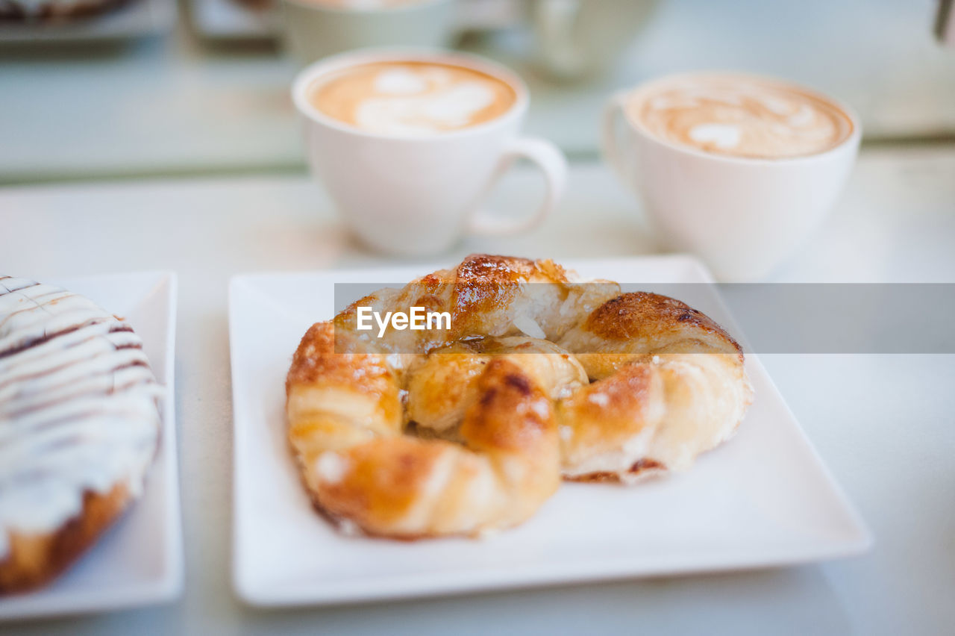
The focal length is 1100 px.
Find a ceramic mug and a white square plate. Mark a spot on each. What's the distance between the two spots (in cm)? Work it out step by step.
Ceramic mug: at (422, 166), depth ~ 44.6 cm
White square plate: at (568, 528), depth ~ 33.8 cm
Offset in the image plane ~ 13.6 cm
Depth offset = 44.6 - 33.8 = 10.8 cm
Straight-line distance = sqrt(offset in the image plane**2 + depth offset**2) = sqrt(13.6**2 + 10.8**2) = 17.4 cm
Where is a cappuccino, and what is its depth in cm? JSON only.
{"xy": [739, 116], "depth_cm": 46.8}
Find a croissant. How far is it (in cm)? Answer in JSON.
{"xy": [504, 396], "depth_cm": 34.2}
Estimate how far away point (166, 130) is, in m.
0.55
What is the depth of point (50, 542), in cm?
30.5
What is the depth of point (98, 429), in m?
0.32
